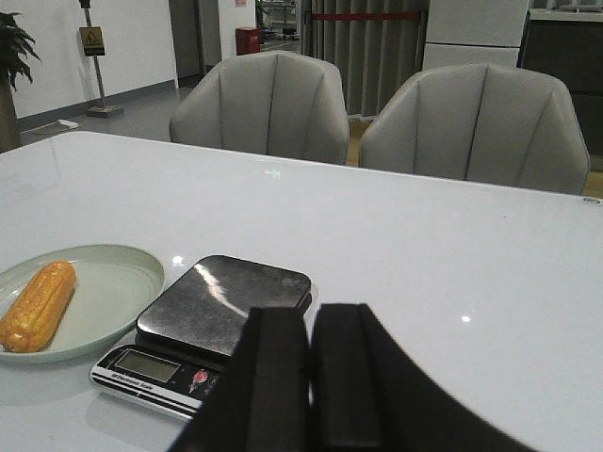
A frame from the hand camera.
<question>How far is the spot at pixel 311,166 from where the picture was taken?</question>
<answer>approximately 929 millimeters</answer>
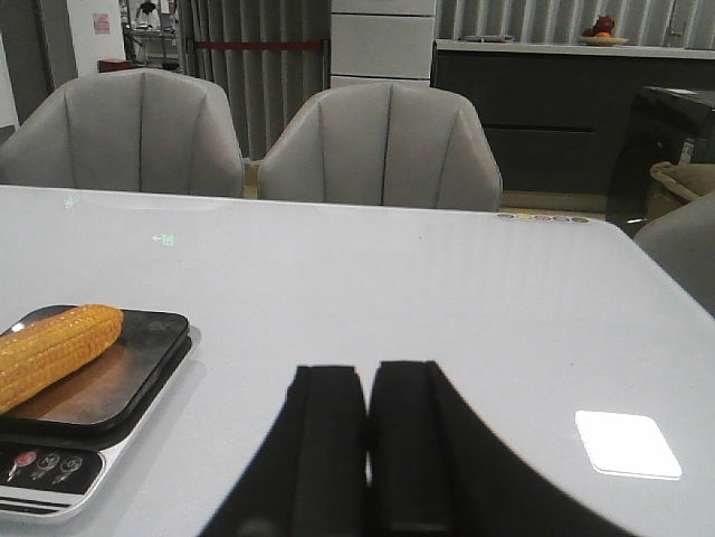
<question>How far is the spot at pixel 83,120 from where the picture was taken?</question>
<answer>approximately 1166 millimeters</answer>
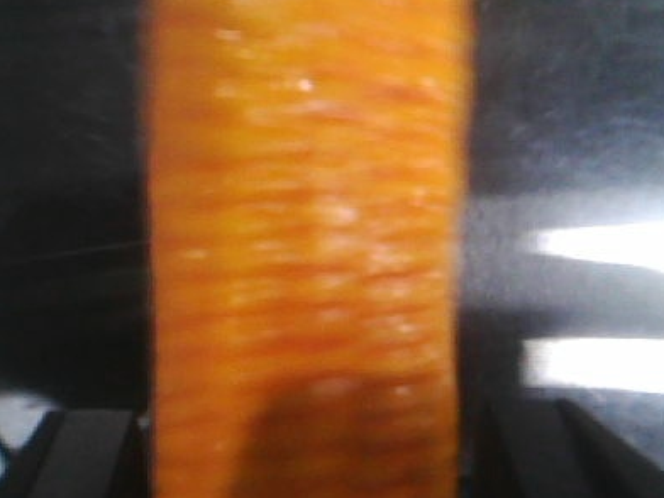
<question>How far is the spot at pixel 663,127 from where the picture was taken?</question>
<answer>approximately 127 millimeters</answer>
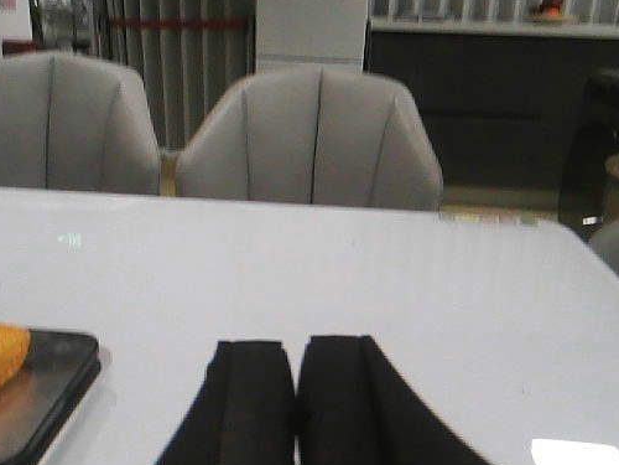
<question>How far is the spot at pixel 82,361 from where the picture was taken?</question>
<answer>approximately 424 millimeters</answer>
